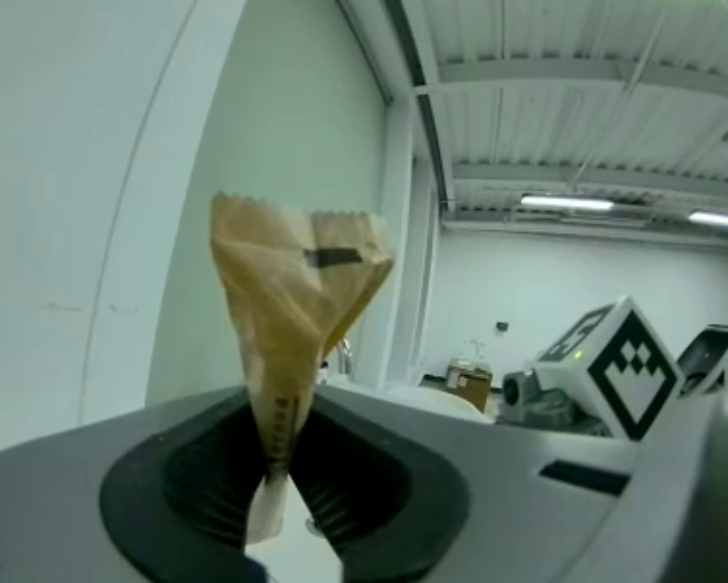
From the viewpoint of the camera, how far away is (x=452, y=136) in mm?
2838

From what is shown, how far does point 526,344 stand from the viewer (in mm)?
4283

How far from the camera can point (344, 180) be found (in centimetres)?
126.5

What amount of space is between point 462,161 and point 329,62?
9.113ft

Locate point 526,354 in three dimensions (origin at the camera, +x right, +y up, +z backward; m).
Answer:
(2.378, -0.929, -4.269)

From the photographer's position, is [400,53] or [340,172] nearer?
[340,172]

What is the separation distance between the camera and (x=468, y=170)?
342.3 centimetres

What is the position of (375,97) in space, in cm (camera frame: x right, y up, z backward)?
(13.2, 120.0, -162.6)

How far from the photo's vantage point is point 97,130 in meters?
0.195

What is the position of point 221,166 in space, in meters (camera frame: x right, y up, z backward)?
(-0.311, 0.281, -0.558)

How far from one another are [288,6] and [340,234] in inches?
44.57

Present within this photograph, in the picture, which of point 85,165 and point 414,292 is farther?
point 414,292

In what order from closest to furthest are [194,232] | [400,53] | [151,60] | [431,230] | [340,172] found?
[151,60] → [194,232] → [340,172] → [400,53] → [431,230]

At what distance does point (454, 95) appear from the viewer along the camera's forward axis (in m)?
2.191

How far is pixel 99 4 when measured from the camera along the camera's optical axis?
13.9 centimetres

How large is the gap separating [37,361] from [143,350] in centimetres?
13.6

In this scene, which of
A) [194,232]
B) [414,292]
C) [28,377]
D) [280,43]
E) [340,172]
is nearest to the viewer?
[28,377]

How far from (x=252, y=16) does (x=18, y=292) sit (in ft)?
2.818

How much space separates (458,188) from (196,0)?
4.061 metres

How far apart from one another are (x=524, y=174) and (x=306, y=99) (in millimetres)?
3250

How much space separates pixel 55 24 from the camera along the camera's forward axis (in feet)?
0.349

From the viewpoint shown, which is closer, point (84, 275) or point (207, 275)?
point (84, 275)

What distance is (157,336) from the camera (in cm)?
46.4
